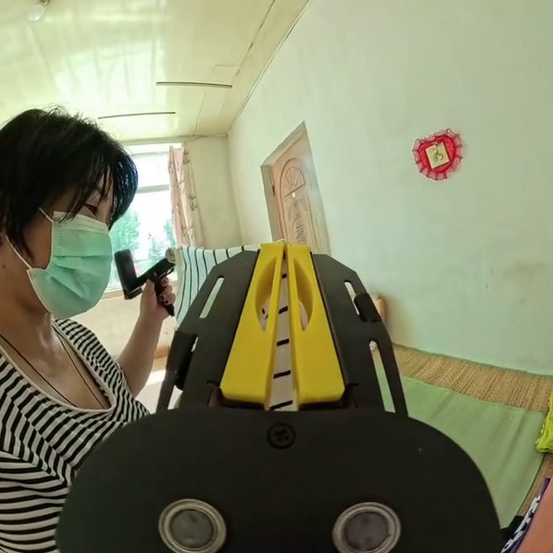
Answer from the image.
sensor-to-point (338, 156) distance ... 1.48 m
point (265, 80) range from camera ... 2.05 m
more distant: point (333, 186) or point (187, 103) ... Point (187, 103)
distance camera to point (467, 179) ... 0.80 m
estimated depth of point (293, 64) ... 1.59 m
